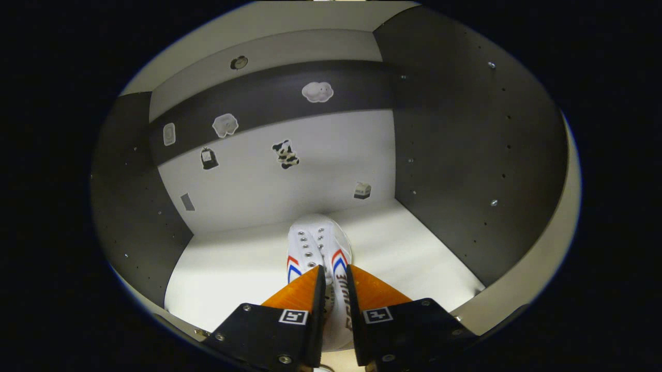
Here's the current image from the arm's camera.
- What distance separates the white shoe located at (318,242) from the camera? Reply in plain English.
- The distance between the lens and the white shoe located at (318,242) is 20 cm.
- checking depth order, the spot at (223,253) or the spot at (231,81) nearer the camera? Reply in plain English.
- Between the spot at (231,81) and the spot at (223,253), the nearer to the camera turns out to be the spot at (231,81).
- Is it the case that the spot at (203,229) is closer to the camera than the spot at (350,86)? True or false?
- false
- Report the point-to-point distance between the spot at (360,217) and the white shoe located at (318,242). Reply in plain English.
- Straight-line distance, the spot at (360,217) to the white shoe located at (318,242): 12 cm.
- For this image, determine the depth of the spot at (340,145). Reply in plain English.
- The spot at (340,145) has a depth from the camera of 26 cm.
